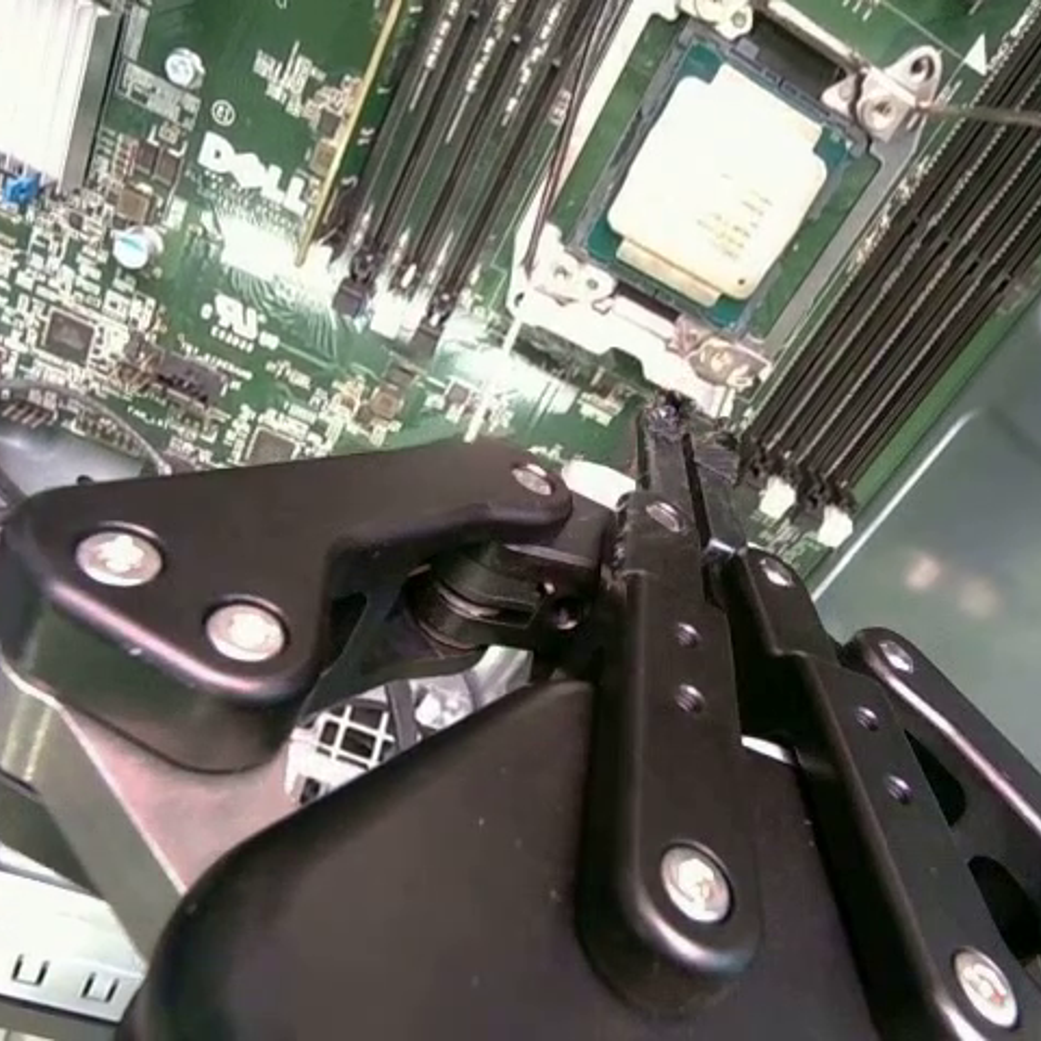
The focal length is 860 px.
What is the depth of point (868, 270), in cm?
22.0
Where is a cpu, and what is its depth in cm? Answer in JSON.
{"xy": [716, 183], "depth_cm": 20.3}
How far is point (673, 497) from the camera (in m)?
0.14
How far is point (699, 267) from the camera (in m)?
0.21
